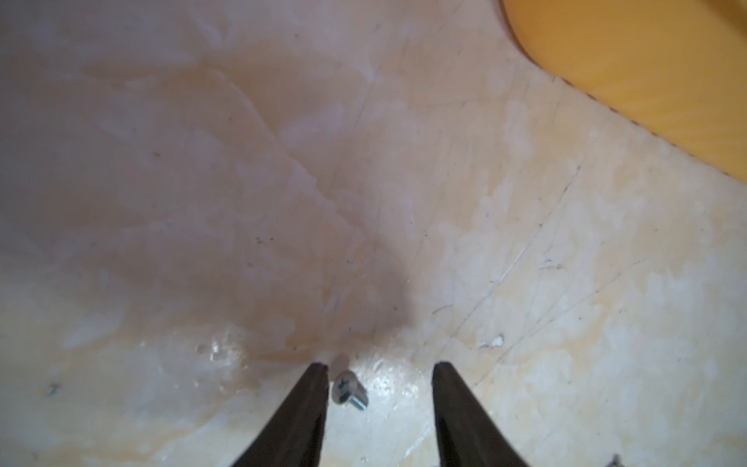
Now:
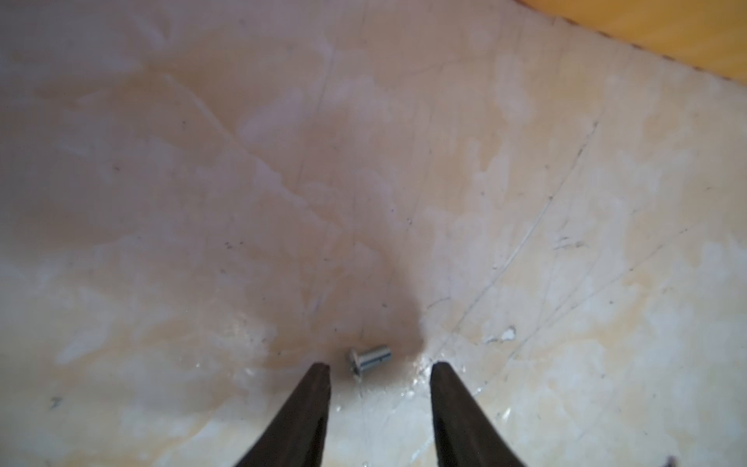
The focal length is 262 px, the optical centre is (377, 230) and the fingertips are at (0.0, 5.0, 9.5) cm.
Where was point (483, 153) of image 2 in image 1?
[490, 181]
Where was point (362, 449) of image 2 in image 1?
[362, 444]
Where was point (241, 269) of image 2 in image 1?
[268, 265]
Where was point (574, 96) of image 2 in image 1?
[565, 143]
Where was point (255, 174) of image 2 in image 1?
[291, 176]
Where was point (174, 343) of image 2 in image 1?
[191, 333]
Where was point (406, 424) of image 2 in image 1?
[404, 421]
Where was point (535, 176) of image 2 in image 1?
[530, 206]
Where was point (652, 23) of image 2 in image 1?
[628, 96]
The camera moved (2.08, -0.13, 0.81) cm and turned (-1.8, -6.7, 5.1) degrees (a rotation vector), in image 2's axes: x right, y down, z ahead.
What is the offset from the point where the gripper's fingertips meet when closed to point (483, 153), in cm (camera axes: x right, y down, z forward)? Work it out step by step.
Match in image 1: (490, 181)
Lens distortion: small
Without the rotation = (490, 181) rotated by (1.8, 6.7, -5.1) degrees = (524, 157)
Parallax in x = 524 - 483 = 41 px
Pixels from centre = 524 - 377 = 147 px
Depth = (focal length × move right - pixels from centre × move ahead) / parallax = (262 × 2.08 - 147 × 0.81) / 41 = (544.96 - 119.07) / 41 = 425.89 / 41 = 10.4 cm
Right of the camera ≈ 4.2 cm
Down from the camera ≈ -2.8 cm
From the fingertips = (right, down, depth) - fingertips = (4.2, -2.8, 10.4) - (0.0, 5.0, 9.5) = (4.2, -7.8, 0.9) cm
Between the fingers? no
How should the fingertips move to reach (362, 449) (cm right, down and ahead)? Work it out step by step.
Match in image 1: (362, 444)
Lens distortion: small
Without the rotation = (362, 444) rotated by (1.8, 6.7, -5.1) degrees = (411, 431)
Parallax in x = 411 - 362 = 49 px
Pixels from centre = 411 - 377 = 34 px
Depth = (focal length × move right - pixels from centre × move ahead) / parallax = (262 × 2.08 - 34 × 0.81) / 49 = (544.96 - 27.54) / 49 = 517.42 / 49 = 10.6 cm
Right of the camera ≈ -0.6 cm
Down from the camera ≈ 8.3 cm
From the fingertips = (right, down, depth) - fingertips = (-0.6, 8.3, 10.6) - (0.0, 5.0, 9.5) = (-0.6, 3.3, 1.1) cm
Between the fingers? no
